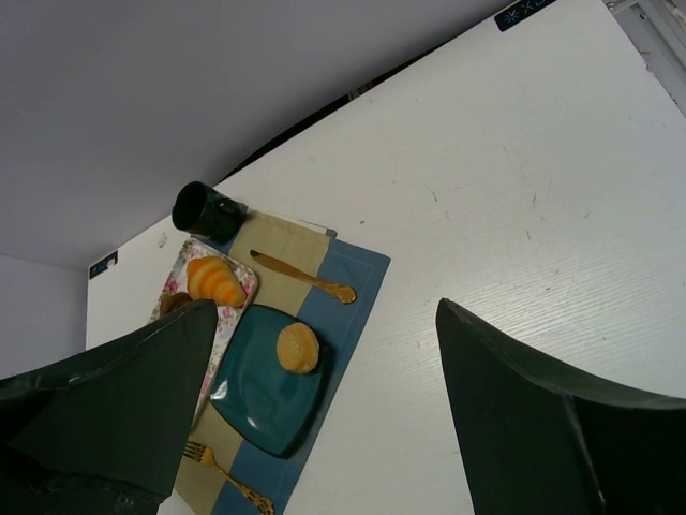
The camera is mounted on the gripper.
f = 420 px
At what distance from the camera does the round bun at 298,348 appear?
55.6 cm.

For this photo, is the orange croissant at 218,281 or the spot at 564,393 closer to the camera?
The spot at 564,393.

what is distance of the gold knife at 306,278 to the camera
64.3 cm.

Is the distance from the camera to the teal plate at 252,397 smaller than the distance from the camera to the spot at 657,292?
No.

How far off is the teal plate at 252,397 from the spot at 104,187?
49.2 cm.

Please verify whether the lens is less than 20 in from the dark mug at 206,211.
No.

